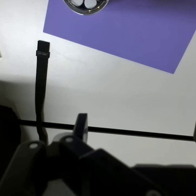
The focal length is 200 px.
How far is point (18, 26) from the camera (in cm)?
43.9
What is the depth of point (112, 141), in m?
0.589
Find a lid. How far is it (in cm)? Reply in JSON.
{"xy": [87, 8], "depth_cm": 34.5}
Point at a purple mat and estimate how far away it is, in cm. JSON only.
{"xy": [131, 35], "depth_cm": 45.7}
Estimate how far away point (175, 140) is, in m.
0.598
